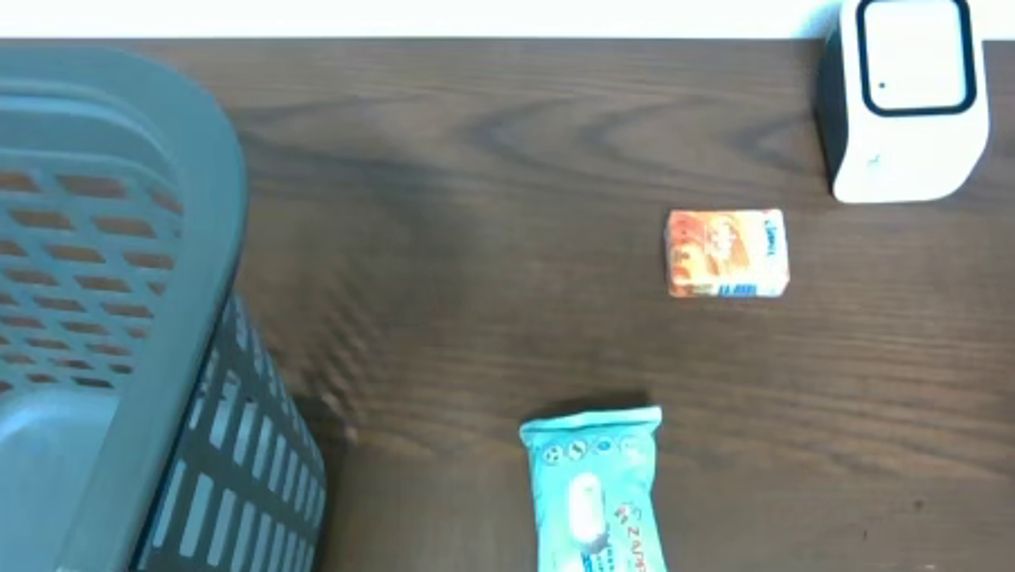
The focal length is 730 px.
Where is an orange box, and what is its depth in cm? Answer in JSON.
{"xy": [723, 242], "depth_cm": 47.7}
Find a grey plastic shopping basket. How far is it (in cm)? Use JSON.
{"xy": [48, 438], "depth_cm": 45.9}
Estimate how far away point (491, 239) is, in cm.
52.1
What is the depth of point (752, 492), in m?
0.439
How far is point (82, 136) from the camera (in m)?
0.232
